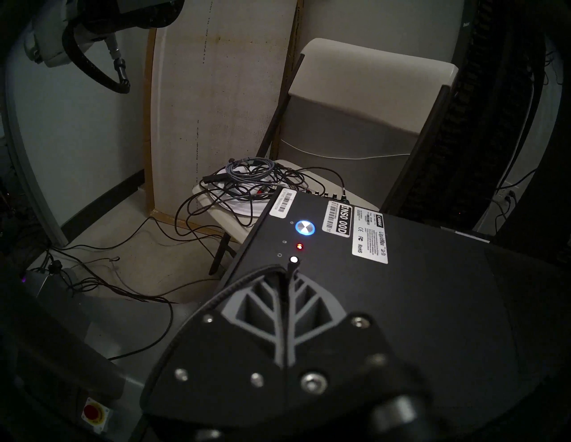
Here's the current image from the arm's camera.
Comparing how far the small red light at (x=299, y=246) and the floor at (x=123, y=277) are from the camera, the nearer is the small red light.
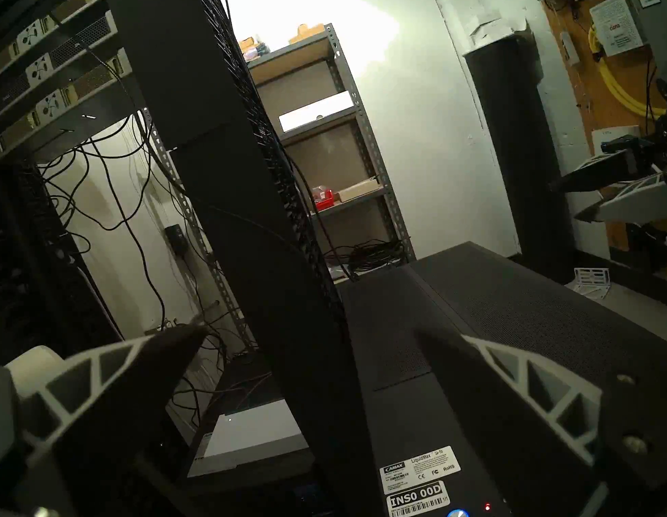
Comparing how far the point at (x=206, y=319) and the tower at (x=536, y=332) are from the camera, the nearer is the tower at (x=536, y=332).
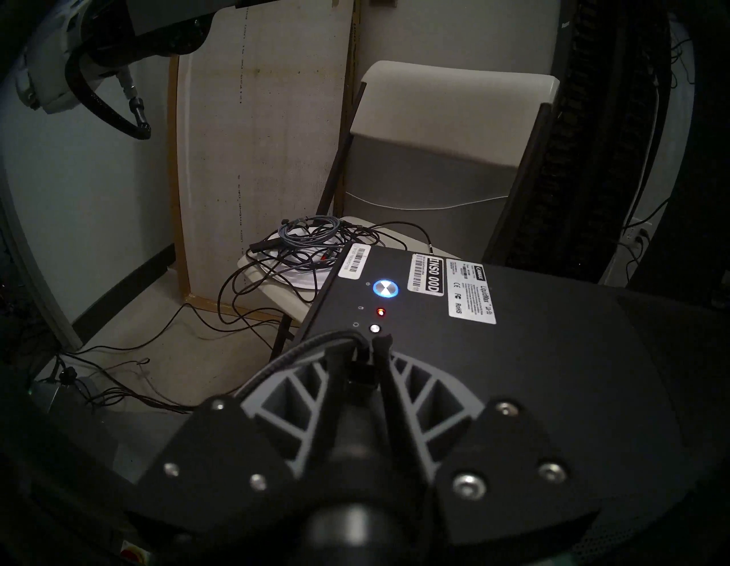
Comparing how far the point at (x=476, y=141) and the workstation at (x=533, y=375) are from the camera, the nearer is the workstation at (x=533, y=375).
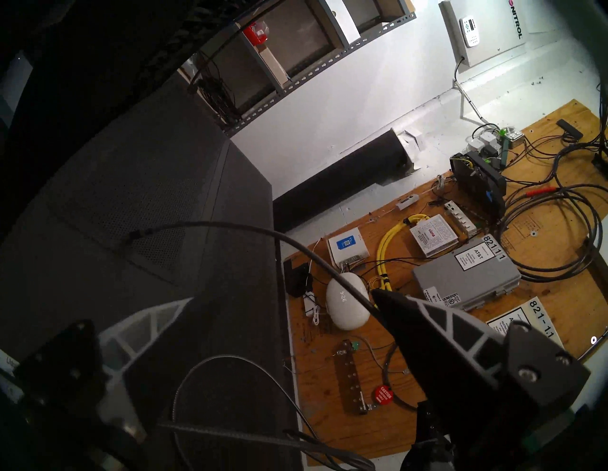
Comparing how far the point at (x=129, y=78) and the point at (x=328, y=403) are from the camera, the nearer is the point at (x=129, y=78).
